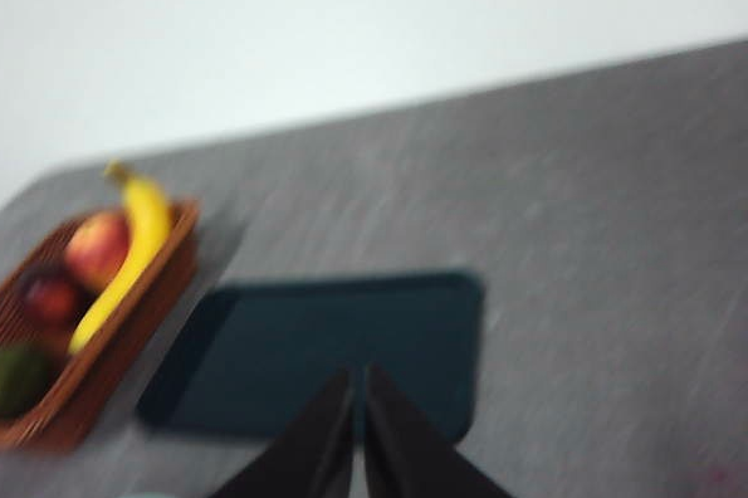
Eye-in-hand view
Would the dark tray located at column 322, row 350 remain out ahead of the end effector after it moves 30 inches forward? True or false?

False.

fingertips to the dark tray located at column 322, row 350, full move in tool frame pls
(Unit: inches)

Left 1.0 inches, down 6.5 inches, forward 11.2 inches.

